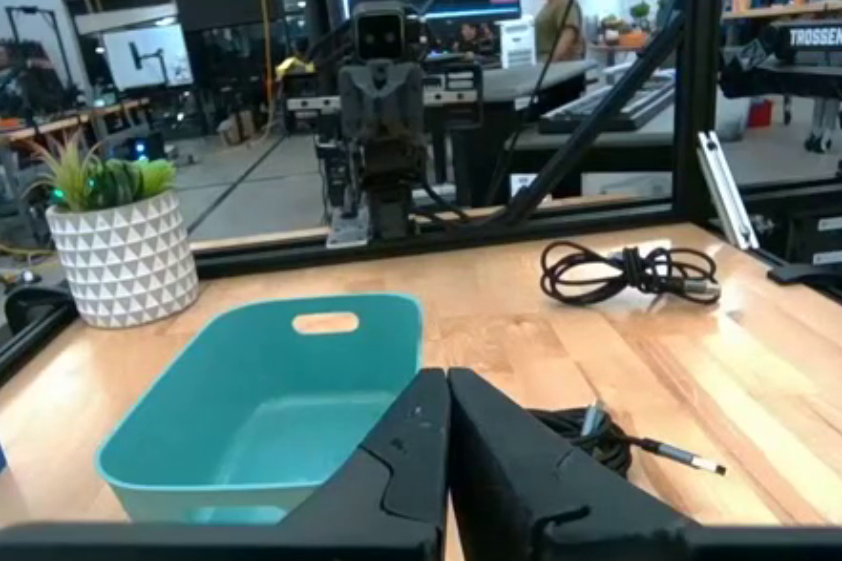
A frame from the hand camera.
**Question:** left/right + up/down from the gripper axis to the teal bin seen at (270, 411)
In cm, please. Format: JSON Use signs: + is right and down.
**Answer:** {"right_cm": -9.7, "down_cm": 17.8}

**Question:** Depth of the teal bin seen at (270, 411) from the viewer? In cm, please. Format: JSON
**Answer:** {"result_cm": 45.3}

